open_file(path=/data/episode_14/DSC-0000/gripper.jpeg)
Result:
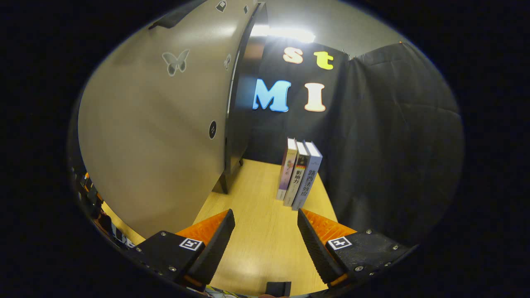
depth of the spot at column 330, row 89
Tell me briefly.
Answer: 85.6 centimeters from the camera.
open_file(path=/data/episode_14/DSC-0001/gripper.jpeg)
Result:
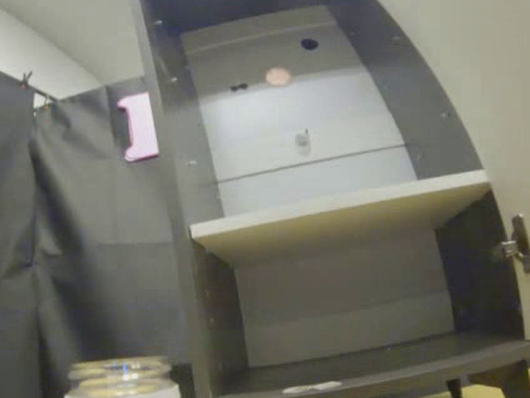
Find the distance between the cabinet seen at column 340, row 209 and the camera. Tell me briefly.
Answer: I'd say 43.0 centimeters.
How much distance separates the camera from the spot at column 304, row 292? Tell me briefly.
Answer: Roughly 68.0 centimeters.
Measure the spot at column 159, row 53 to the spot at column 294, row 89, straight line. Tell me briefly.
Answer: Estimated: 33.2 centimeters.
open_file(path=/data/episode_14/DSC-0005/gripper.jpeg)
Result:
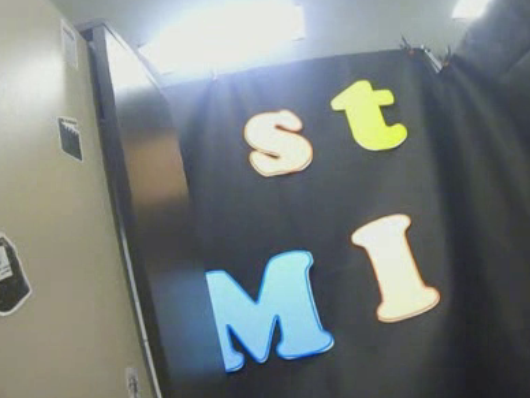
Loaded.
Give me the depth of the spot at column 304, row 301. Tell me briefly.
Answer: It's about 100.7 centimeters away.
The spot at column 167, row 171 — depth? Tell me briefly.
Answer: 64.9 centimeters from the camera.
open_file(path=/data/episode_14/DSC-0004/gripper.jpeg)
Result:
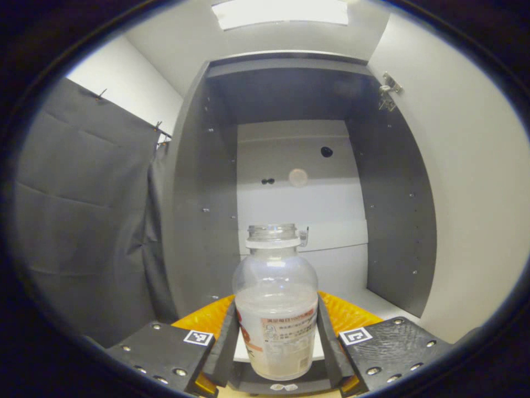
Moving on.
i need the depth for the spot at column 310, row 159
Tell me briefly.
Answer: It's about 51.8 centimeters away.
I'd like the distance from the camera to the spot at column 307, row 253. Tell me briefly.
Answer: 46.0 centimeters or so.
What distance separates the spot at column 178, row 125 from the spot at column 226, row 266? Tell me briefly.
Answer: Straight line: 31.6 centimeters.
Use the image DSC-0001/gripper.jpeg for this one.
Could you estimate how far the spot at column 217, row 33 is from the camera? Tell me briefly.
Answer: Looks like 92.4 centimeters.
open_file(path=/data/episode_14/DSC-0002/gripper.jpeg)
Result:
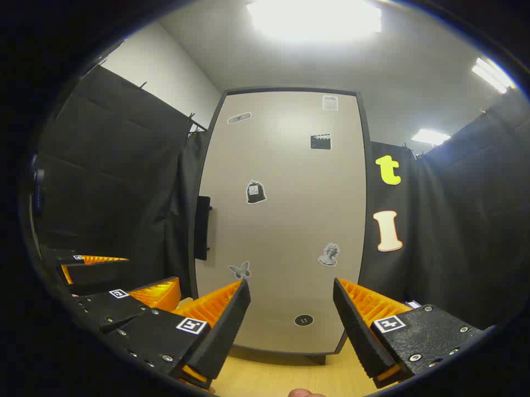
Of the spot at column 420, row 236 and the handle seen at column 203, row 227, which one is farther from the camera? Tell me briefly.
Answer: It would be the spot at column 420, row 236.
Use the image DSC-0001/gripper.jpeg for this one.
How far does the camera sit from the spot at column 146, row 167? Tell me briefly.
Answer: About 129.8 centimeters.
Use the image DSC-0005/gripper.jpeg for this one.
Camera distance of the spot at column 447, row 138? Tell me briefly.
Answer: Close to 118.6 centimeters.
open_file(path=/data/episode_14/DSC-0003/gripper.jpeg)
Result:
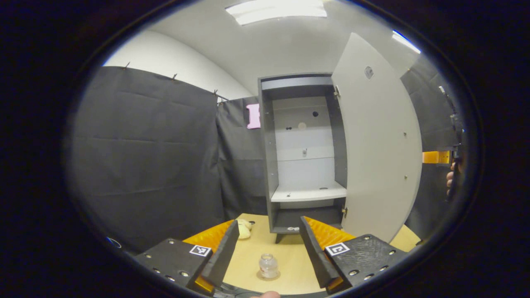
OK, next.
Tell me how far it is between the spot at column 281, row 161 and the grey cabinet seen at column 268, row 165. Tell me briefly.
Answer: Around 28.9 centimeters.
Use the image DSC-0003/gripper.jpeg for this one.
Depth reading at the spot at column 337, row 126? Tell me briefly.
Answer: 65.1 centimeters, roughly.
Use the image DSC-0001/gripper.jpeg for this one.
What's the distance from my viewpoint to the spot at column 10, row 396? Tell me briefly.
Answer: About 80.4 centimeters from the camera.
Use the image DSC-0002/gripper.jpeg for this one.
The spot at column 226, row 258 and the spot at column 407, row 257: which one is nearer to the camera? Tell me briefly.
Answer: The spot at column 226, row 258 is closest.
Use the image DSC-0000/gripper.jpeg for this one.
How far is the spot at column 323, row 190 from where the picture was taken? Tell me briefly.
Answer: Depth: 57.0 centimeters.
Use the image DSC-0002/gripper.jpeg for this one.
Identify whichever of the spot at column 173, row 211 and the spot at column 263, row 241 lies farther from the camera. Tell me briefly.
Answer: The spot at column 173, row 211, it's more distant.
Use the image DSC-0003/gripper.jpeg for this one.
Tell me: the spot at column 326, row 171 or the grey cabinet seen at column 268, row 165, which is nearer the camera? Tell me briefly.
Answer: The grey cabinet seen at column 268, row 165 is closer.
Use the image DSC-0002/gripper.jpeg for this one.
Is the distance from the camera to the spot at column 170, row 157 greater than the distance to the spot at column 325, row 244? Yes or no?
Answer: Yes.
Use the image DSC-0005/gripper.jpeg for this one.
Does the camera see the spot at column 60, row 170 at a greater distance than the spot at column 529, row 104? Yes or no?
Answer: No.
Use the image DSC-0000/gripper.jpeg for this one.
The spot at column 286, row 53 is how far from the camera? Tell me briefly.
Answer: 84.7 centimeters, roughly.
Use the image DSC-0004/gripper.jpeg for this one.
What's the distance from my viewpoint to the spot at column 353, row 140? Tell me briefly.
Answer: Around 48.4 centimeters.
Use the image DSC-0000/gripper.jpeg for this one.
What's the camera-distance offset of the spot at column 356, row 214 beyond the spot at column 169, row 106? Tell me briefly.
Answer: It's 49.0 centimeters deeper.
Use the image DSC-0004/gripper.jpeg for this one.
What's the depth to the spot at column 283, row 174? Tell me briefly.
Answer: Looks like 51.5 centimeters.
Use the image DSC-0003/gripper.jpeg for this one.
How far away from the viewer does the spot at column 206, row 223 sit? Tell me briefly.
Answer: Estimated at 103.1 centimeters.
